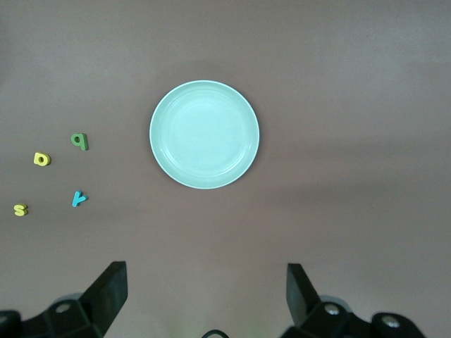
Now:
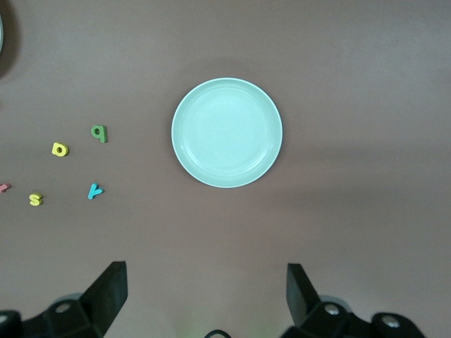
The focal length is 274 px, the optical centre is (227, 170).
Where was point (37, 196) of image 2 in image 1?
[22, 207]
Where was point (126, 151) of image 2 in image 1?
[107, 157]
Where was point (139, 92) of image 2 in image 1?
[117, 99]
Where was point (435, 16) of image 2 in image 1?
[402, 10]
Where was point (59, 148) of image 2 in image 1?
[41, 158]
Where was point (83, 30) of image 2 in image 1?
[57, 40]
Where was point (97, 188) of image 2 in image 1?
[81, 195]
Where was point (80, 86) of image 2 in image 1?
[58, 96]
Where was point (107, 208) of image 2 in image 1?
[92, 214]
